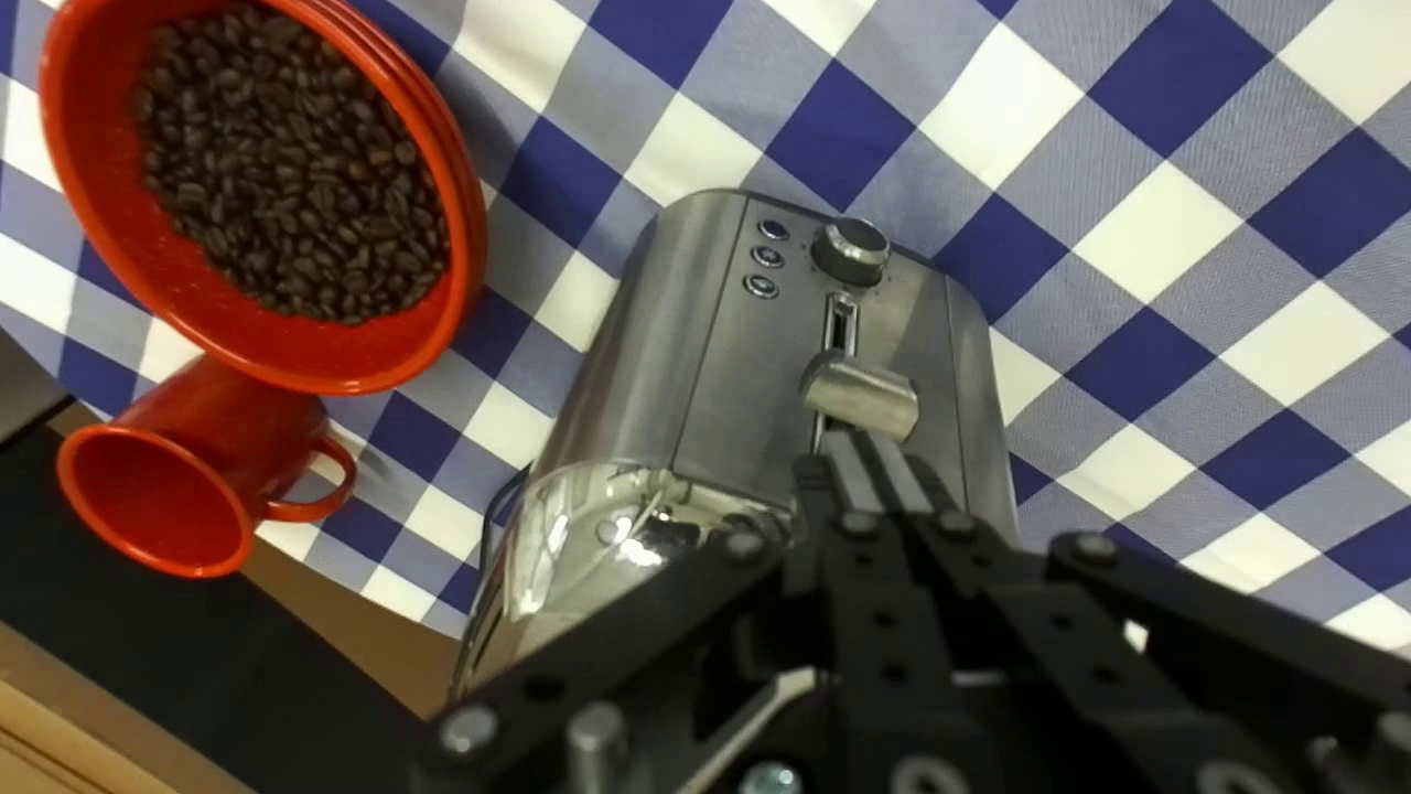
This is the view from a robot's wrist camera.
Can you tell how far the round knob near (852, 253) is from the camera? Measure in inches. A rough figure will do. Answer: 11 inches
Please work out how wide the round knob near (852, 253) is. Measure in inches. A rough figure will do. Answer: 1 inch
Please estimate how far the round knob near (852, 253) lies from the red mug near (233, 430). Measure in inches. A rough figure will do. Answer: 12 inches
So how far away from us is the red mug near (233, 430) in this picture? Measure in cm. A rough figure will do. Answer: 38 centimeters
